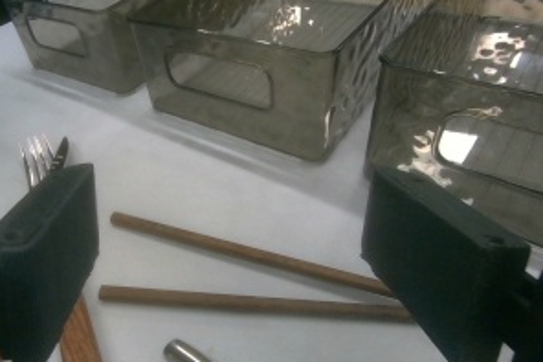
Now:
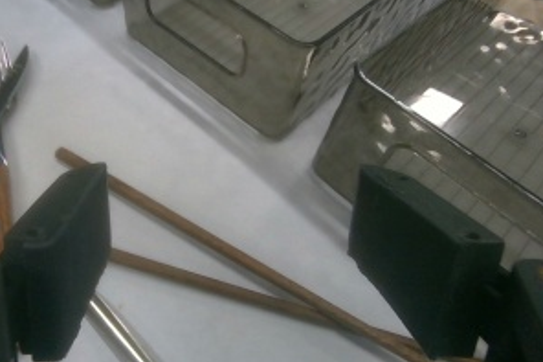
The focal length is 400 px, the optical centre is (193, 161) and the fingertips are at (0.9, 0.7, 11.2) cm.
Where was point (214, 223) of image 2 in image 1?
[284, 248]
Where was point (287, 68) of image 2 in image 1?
[314, 84]
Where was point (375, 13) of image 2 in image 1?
[377, 26]
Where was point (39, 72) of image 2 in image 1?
[80, 157]
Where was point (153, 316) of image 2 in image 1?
[248, 354]
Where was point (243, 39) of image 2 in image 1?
[265, 71]
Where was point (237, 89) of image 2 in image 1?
[270, 123]
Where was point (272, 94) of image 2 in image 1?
[305, 116]
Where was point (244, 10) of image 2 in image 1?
[260, 43]
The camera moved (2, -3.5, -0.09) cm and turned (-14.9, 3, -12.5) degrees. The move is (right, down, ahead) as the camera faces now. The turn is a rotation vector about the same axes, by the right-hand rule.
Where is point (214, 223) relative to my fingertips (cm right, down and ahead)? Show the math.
Match in image 1: (284, 248)
Lens distortion: small
With the camera's turn undone = (284, 248) rotated by (14.9, -3, 12.5) degrees = (251, 158)
Parallax in y = 158 - 223 = -65 px
Pixels from centre = 158 - 161 = -3 px
Depth = (focal length · move down - pixels from centre · move ahead) / parallax = (400 · (-3.5) - (-3) · (-0.09)) / (-65) = (-1400 - 0.27) / (-65) = -1400.27 / (-65) = 21.5 cm
Right of the camera = (x - centre x) · depth / focal length = (214 - 193) · 21.5 / 400 = 1.1 cm
Down from the camera = (y - centre y) · depth / focal length = (223 - 161) · 21.5 / 400 = 3.3 cm
Offset = (right, down, depth) - fingertips = (1.1, 3.3, 21.5) - (0.9, 0.7, 11.2) = (0.2, 2.6, 10.3) cm
Is that point where the fingertips would close? no
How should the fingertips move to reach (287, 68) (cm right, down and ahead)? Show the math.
Match in image 1: (314, 84)
Lens distortion: small
With the camera's turn undone = (314, 84) rotated by (14.9, -3, 12.5) degrees = (327, 0)
Parallax in y = 0 - 68 = -68 px
Pixels from centre = 0 - 161 = -161 px
Depth = (focal length · move down - pixels from centre · move ahead) / parallax = (400 · (-3.5) - (-161) · (-0.09)) / (-68) = (-1400 - 14.49) / (-68) = -1414.49 / (-68) = 20.8 cm
Right of the camera = (x - centre x) · depth / focal length = (287 - 193) · 20.8 / 400 = 4.9 cm
Down from the camera = (y - centre y) · depth / focal length = (68 - 161) · 20.8 / 400 = -4.8 cm
Offset = (right, down, depth) - fingertips = (4.9, -4.8, 20.8) - (0.9, 0.7, 11.2) = (4.0, -5.5, 9.6) cm
Is that point where the fingertips would close? no
